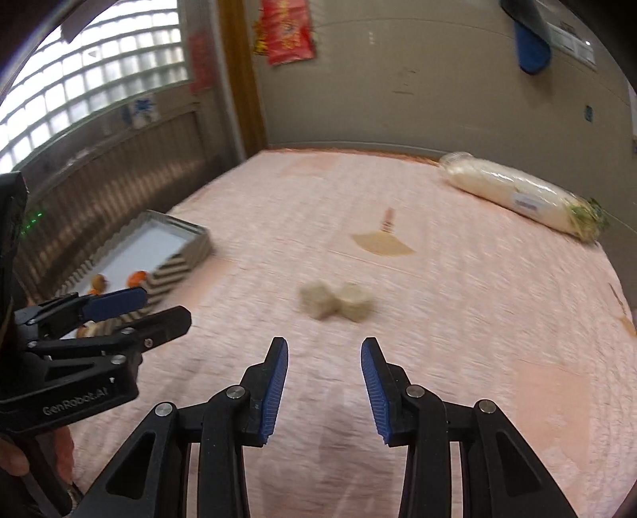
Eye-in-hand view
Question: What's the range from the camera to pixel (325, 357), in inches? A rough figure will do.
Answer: 7

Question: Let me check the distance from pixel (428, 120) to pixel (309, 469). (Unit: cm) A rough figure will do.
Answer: 73

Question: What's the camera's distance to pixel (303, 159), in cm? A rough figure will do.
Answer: 51

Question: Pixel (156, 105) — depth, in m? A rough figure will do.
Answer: 0.38

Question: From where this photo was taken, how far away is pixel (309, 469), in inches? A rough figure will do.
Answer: 5

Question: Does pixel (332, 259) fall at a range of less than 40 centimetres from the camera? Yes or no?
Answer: Yes.

